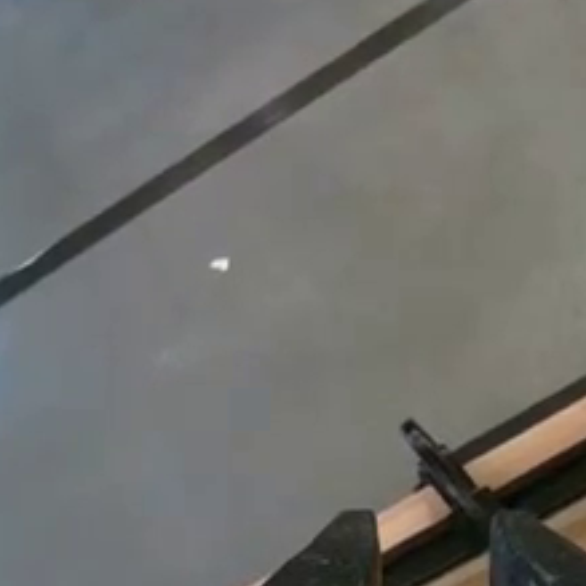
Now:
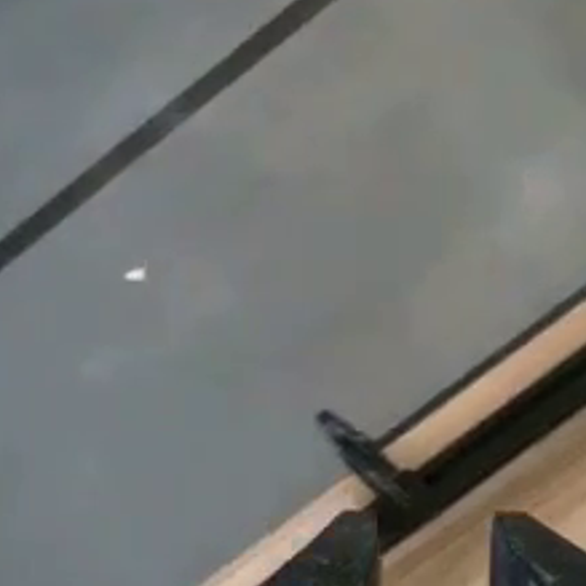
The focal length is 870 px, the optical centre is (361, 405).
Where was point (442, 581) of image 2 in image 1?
out of view
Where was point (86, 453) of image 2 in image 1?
[153, 434]
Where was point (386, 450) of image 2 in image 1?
[467, 466]
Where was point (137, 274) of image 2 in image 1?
[221, 265]
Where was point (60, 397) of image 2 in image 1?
[133, 376]
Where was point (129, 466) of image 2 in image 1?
[193, 452]
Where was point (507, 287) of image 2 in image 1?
out of view
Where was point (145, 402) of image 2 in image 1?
[216, 391]
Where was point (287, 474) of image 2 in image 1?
[346, 479]
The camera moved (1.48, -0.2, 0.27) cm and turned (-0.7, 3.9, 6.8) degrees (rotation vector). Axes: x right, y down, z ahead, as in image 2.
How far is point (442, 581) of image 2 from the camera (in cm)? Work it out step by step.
Same point in image 1: out of view, so can't triangulate
Depth by eye ≈ 42.3 cm
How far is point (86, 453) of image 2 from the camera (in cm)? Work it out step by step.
Same point in image 1: (153, 434)
Lens distortion: small
Without the rotation = (153, 434) rotated by (0.7, -3.9, -6.8) degrees = (94, 452)
Parallax in x = 94 - 86 = 8 px, too small to triangulate
Depth by eye ≈ 163.2 cm
